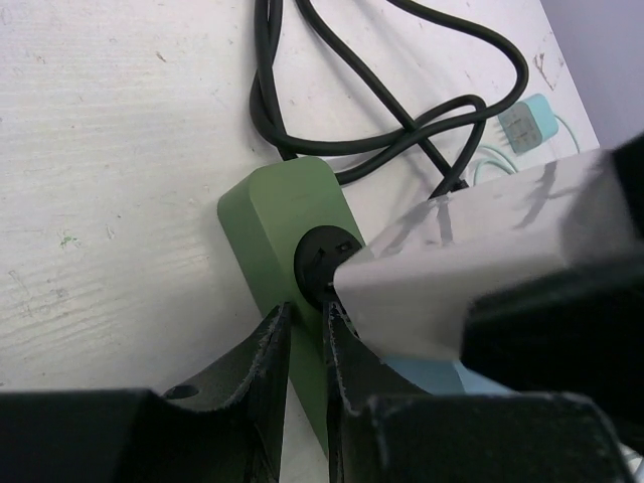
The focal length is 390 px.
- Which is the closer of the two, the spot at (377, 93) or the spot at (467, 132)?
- The spot at (377, 93)
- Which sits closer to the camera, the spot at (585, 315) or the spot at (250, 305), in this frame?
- The spot at (585, 315)
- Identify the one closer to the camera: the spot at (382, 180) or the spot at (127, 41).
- The spot at (127, 41)
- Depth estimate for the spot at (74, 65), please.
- About 146 mm
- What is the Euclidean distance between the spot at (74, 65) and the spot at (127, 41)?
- About 25 mm
